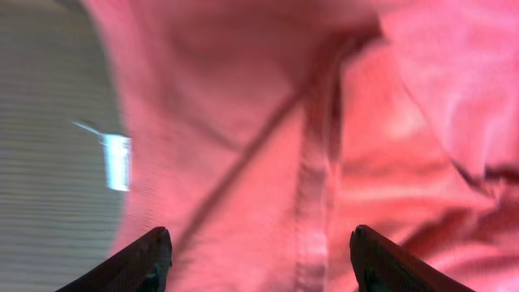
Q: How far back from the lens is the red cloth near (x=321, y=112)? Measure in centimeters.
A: 15.3 centimeters, roughly.
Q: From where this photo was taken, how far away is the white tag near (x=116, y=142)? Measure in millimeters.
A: It's about 144 millimeters away.
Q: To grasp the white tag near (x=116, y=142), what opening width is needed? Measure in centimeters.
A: My estimate is 1.4 centimeters.
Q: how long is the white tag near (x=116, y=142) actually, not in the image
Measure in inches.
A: My estimate is 1.3 inches.
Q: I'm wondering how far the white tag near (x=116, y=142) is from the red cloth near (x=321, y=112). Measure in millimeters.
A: Best guess: 116 millimeters.
